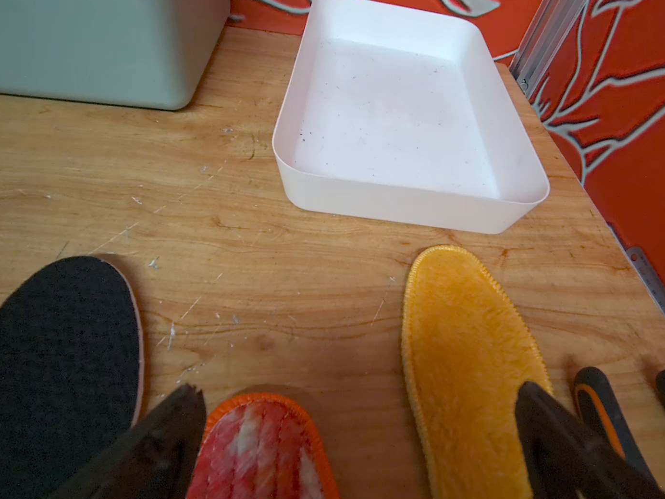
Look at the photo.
[request] Pulling the black felt insole located at (35,397) to centre it in the picture: is the leading edge its left or right side?
a. left
b. right
[reply] b.
[request] To push the black felt insole located at (35,397) off the nearer of the photo's left and right edges, which side of it do I poke, left or right?
a. left
b. right
[reply] b.
